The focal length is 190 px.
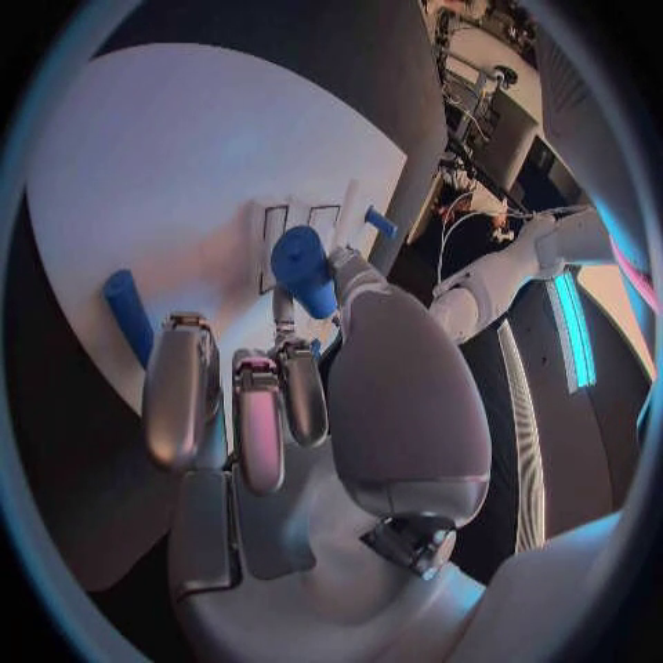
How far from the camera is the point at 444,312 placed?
0.320m

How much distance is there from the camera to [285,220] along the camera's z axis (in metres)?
0.114

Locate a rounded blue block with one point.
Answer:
(305, 270)

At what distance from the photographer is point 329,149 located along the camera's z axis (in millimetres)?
123

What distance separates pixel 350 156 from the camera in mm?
147

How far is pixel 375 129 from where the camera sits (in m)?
0.148

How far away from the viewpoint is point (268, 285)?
0.140 meters

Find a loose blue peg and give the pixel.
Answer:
(129, 315)

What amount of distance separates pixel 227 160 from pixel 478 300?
43.5 centimetres

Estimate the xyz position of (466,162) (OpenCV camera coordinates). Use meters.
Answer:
(0.596, -0.576, 0.531)

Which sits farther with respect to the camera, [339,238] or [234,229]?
[339,238]

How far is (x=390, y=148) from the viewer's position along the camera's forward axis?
19.4 cm

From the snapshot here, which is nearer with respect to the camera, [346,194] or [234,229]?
[234,229]

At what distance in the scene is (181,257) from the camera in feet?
0.261

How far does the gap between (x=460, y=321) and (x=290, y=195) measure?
0.352 meters

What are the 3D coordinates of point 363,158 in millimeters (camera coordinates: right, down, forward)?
(40, -148, 164)

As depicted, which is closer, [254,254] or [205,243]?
[205,243]

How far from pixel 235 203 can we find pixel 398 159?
0.262m

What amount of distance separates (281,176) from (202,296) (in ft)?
0.268
